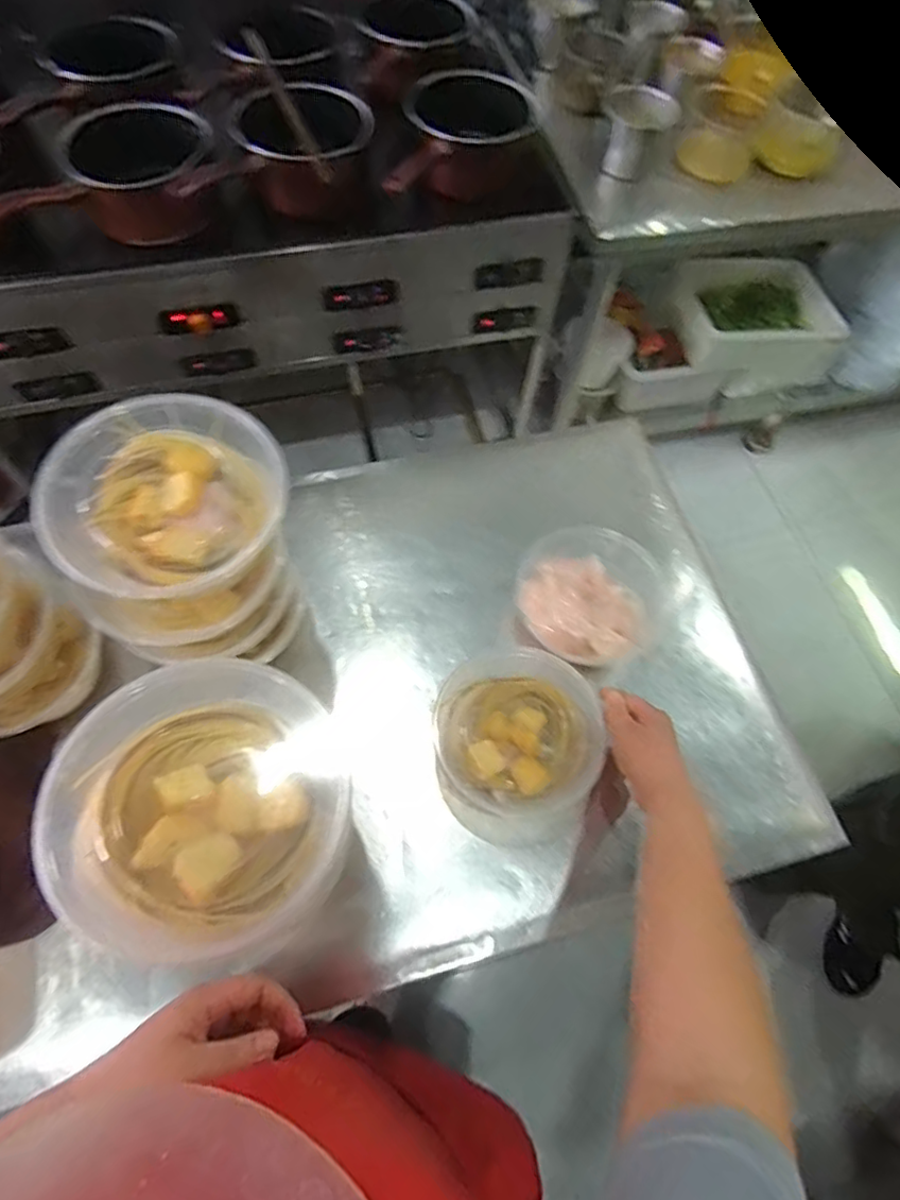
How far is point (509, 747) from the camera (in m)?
0.613
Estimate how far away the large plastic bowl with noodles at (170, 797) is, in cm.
38.1
